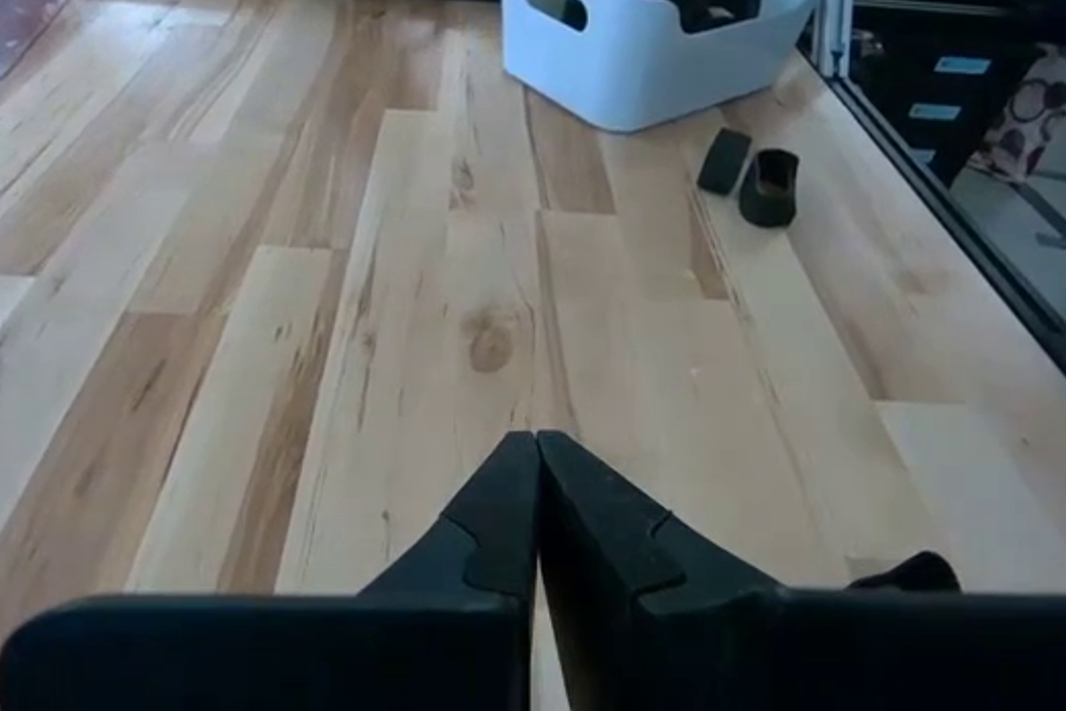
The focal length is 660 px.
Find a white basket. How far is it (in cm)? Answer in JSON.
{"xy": [627, 70], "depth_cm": 37.7}
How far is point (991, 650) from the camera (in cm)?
3.6
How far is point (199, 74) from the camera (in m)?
0.428
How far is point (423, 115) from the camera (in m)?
0.408
